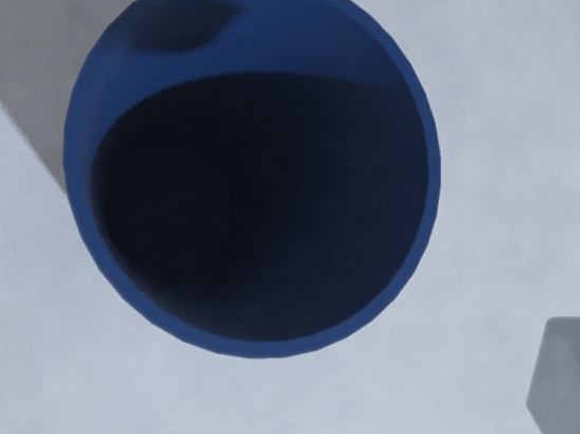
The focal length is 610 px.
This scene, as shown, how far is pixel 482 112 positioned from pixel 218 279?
15.0cm

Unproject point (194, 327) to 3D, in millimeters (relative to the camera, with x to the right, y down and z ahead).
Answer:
(-17, 19, 107)

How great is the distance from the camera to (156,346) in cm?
21.5

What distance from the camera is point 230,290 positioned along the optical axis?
0.555 feet

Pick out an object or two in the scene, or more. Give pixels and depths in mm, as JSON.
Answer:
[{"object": "cup", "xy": [252, 162], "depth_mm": 199}]

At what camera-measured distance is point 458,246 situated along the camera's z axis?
26.4 cm

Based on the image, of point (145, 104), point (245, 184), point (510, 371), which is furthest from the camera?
point (510, 371)

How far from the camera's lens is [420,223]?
0.125 m

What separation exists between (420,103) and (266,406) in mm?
143

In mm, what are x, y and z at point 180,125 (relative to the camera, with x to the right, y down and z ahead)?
(-35, -30, 196)

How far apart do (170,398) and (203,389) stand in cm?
1.3

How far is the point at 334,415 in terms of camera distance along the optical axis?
238 mm

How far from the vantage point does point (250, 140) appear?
0.190 m

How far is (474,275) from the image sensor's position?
26.5 centimetres

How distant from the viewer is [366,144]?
0.475 feet

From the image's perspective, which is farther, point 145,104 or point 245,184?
point 245,184

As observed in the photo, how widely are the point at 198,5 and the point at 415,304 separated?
17.0 centimetres
